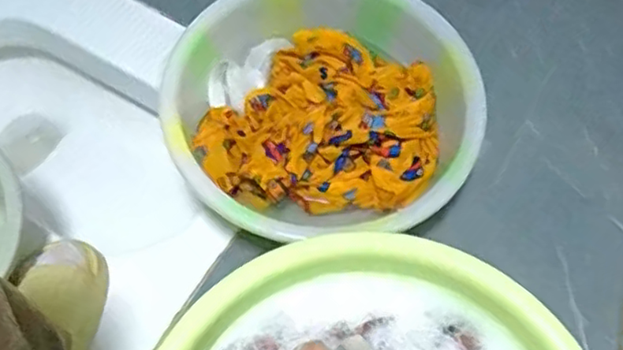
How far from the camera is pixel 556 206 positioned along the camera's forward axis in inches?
31.49

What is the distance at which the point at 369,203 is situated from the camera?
0.734m

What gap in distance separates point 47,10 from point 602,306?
2.808 ft

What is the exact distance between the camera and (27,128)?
40.33 inches

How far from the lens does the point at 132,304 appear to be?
73.8 cm

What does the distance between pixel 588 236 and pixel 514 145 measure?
0.490ft

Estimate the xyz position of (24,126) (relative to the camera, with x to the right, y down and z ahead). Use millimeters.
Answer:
(-467, -79, 1020)

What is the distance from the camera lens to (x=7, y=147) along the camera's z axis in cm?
101.8

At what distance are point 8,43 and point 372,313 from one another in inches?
27.21

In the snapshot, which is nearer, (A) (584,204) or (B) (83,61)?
(A) (584,204)

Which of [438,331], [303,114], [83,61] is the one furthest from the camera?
[83,61]

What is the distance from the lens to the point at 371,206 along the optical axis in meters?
0.734

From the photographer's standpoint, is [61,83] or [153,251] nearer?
[153,251]

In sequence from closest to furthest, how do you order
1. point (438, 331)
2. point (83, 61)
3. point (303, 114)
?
1. point (438, 331)
2. point (303, 114)
3. point (83, 61)

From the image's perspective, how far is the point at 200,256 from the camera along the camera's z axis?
2.475 feet

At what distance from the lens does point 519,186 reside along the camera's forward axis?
31.92 inches

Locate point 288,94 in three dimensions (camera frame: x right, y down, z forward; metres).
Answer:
(-0.028, -0.099, 0.765)

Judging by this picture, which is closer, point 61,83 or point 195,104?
point 195,104

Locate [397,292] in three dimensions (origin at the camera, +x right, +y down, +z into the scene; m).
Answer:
(0.083, 0.113, 0.599)

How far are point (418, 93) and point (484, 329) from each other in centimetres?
28.8

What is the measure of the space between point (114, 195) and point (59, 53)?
26.9cm

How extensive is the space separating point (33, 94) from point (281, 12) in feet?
1.519

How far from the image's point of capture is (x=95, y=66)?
100.9 centimetres
